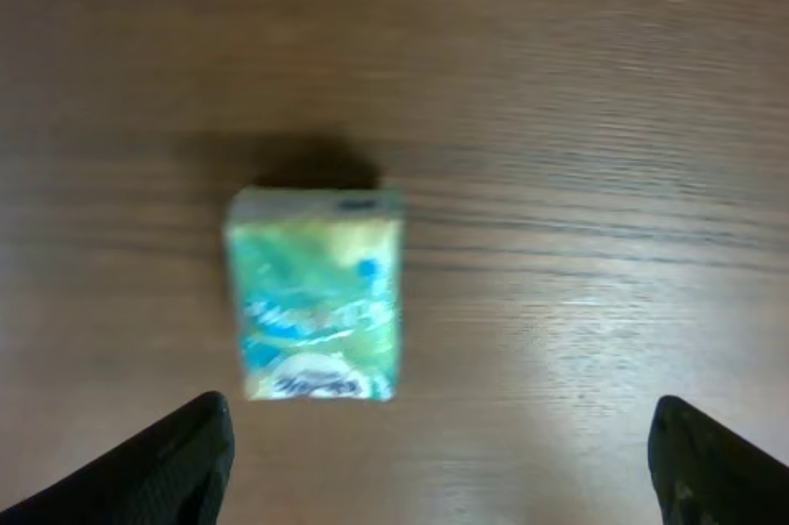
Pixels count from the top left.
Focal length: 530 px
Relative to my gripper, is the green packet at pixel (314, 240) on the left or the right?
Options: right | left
left
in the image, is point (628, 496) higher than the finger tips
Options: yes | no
no
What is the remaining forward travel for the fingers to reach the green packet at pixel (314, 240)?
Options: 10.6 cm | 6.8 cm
6.8 cm
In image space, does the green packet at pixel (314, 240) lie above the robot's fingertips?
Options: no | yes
yes
